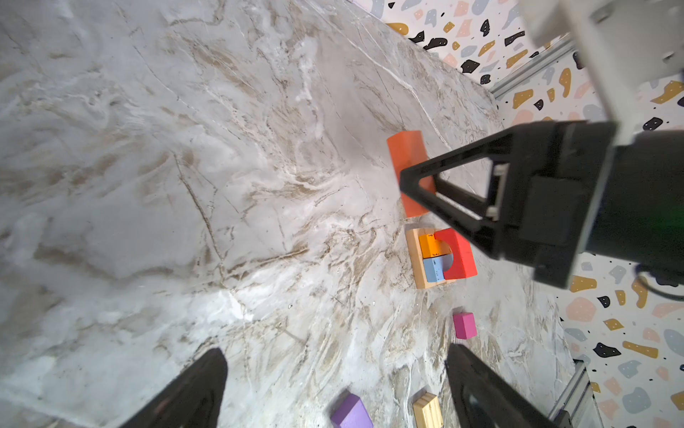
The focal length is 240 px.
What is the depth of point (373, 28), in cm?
41.8
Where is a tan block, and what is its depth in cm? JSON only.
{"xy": [428, 409], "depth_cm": 27.2}
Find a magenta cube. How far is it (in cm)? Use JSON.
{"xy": [464, 325], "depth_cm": 34.4}
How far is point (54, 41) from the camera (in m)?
0.173
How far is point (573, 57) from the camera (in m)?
0.614
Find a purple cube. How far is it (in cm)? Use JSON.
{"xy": [352, 411], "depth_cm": 21.9}
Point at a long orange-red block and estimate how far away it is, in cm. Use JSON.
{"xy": [406, 156], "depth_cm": 18.3}
